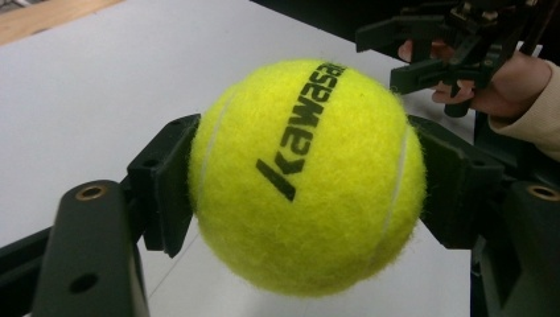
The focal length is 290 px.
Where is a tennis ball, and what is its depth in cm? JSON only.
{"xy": [308, 180], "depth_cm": 6.7}
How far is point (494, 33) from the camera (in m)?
0.245
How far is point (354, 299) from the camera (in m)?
0.201
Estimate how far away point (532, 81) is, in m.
0.278
